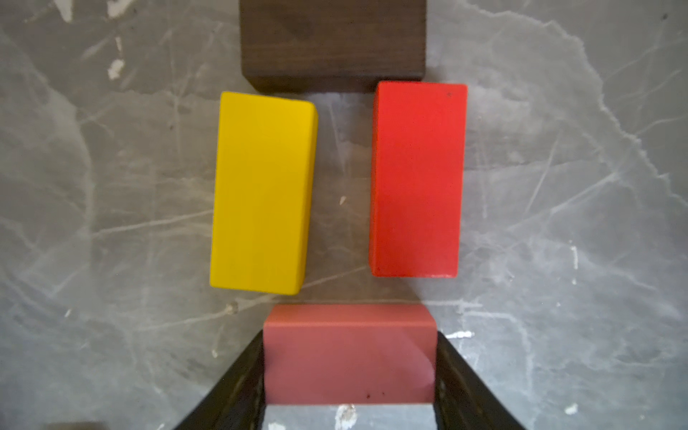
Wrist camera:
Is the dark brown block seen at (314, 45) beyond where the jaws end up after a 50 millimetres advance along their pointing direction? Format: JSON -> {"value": false}
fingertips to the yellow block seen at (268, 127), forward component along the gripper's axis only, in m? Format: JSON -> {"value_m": 0.018}
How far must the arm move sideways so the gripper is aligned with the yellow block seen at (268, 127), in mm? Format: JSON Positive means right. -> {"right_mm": -25}
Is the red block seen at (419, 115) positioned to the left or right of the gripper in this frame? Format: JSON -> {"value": "right"}
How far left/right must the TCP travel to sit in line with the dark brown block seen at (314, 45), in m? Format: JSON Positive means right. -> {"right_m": -0.010}
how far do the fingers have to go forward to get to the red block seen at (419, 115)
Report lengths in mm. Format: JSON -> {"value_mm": 20}
